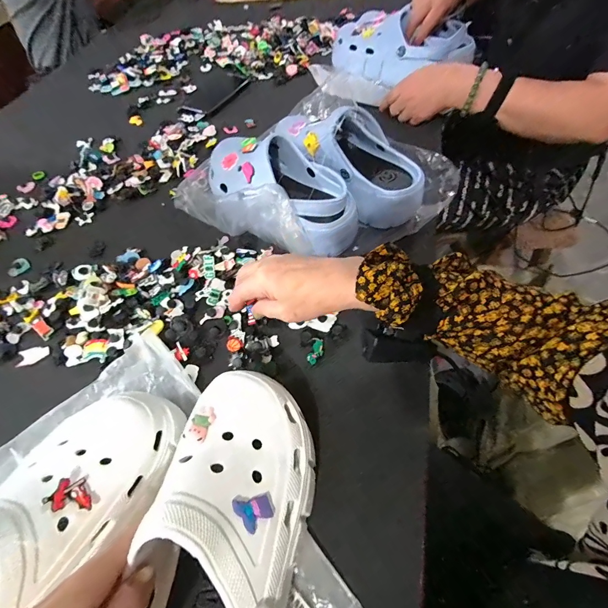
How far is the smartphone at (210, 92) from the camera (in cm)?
72.3
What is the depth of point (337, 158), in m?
0.427
